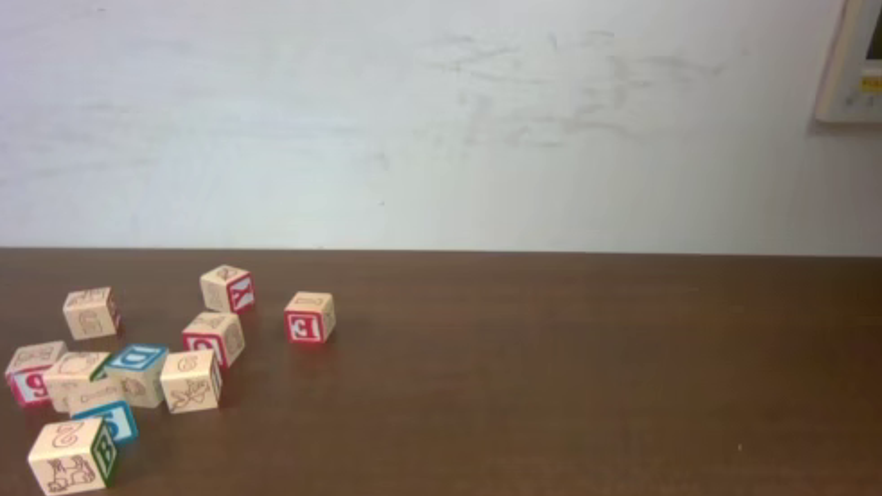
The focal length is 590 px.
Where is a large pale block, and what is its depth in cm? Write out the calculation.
Position in the image: (72, 453)
Edges: (66, 421), (78, 492)
Apparent size = √((78 − 66)² + (492 − 421)²) = 72 px
Actual size ≈ 4.0 cm
Distance from the camera = focal length × actual size ÷ apparent size = 590 × 4.0 ÷ 72 = 32.8 cm
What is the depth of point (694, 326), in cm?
49.8
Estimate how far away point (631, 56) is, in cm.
53.4
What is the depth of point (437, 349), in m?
0.459
